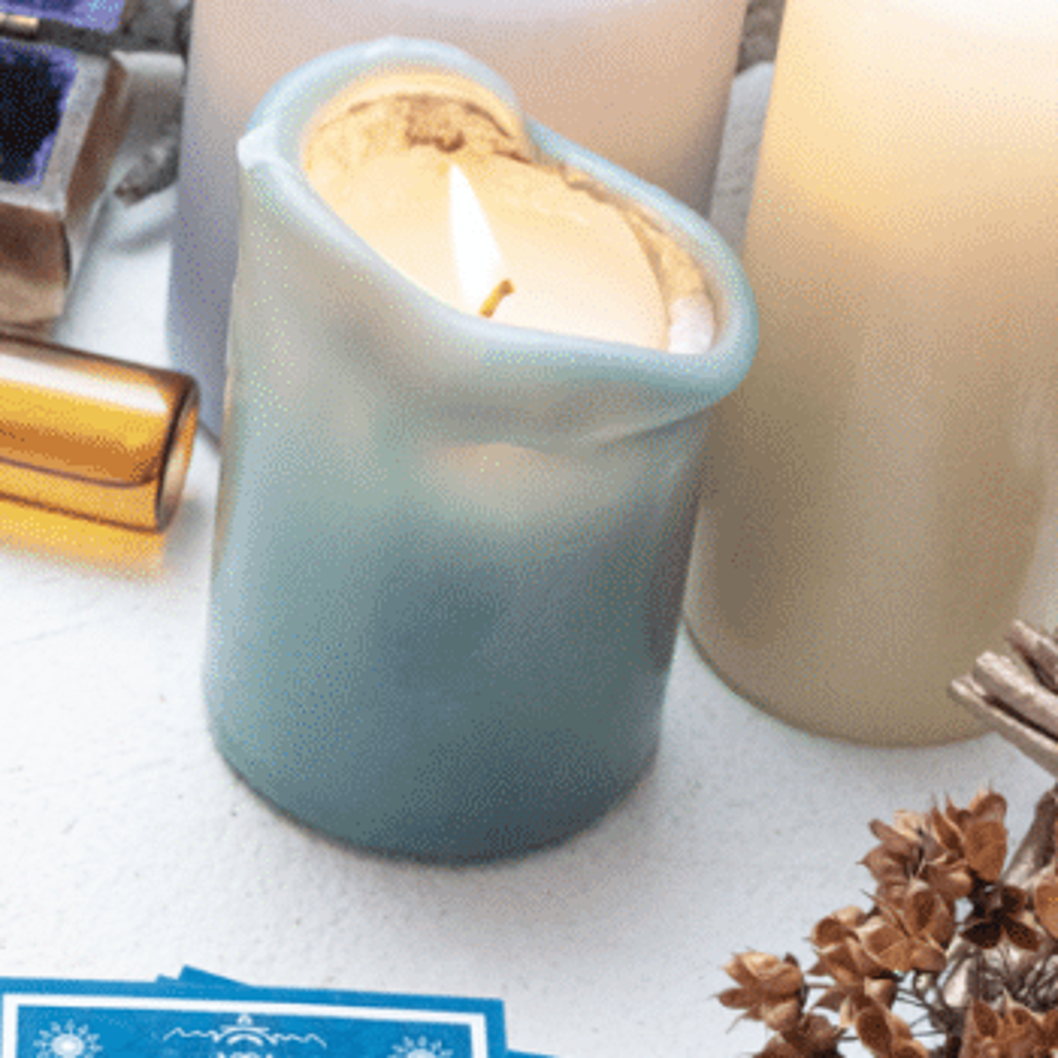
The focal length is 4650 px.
Quick one: depth of the teal pillar candle at (454,460)? Measure in inches. Reply in plain English.
Answer:
The camera is 26.3 inches from the teal pillar candle at (454,460).
How far into the scene is the point at (872,249), counting from the camera? Measure in inches. Reply in plain English.
Answer:
Close to 27.1 inches.
So how far is the teal pillar candle at (454,460) from the point at (941,527)? Measure in inches. Reply in plain English.
Answer:
I'd say 3.5 inches.
How far back from the lens is the point at (1,424)? Measure in inches. Reply in plain English.
Answer:
It's about 29.9 inches away.
How far is the point at (337,763) from me, looking through this camera? Measure in inches. Reply in plain English.
Answer:
That's 28.0 inches.
What distance separates the point at (941,527) from the camera? Measure in inches. Reply in plain English.
Answer:
It's 28.0 inches away.
I'm wondering how far the point at (1,424) is from the point at (872,249). Measure in inches. Reply in plain English.
Answer:
Somewhere around 6.0 inches.
